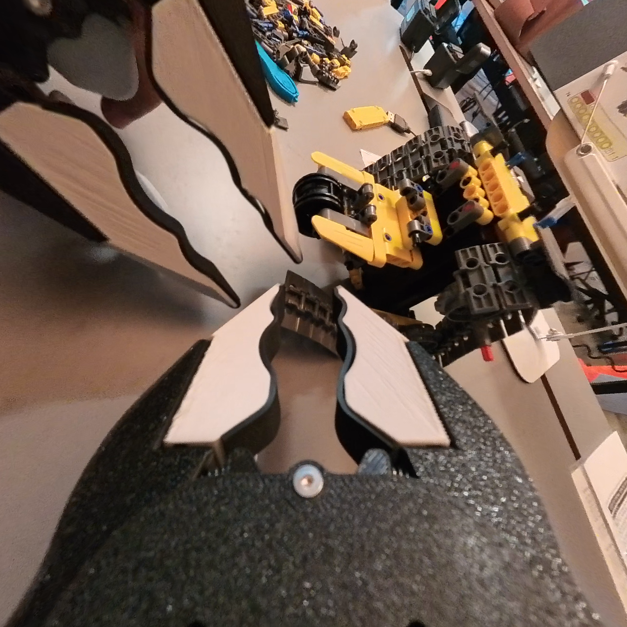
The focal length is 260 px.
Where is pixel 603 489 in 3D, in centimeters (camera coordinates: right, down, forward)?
(37.9, 22.9, 34.4)

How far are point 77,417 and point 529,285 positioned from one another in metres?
0.219

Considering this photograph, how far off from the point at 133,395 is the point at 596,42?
1.706 ft

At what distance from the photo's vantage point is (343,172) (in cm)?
15.5

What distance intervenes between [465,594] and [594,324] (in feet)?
14.457

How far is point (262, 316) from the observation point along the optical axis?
0.350ft

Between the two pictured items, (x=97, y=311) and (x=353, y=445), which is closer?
(x=353, y=445)

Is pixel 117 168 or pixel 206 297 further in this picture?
pixel 206 297

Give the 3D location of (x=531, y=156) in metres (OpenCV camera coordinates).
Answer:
(1.197, -0.861, 1.446)

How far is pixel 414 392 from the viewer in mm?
75

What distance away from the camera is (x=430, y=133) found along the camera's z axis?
185mm

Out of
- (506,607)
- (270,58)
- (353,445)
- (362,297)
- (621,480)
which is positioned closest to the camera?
(506,607)

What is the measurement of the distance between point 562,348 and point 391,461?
540 millimetres

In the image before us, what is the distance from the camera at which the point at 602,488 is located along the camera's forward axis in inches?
13.47

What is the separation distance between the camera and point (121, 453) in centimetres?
6.0

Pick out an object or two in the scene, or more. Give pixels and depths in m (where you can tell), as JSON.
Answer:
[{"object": "cable", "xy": [398, 123]}, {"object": "grey table", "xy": [190, 169], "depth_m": 0.189}, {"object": "blue lid", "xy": [278, 78], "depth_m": 0.266}]

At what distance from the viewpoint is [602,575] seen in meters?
0.280

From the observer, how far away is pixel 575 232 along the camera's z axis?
7.317 ft
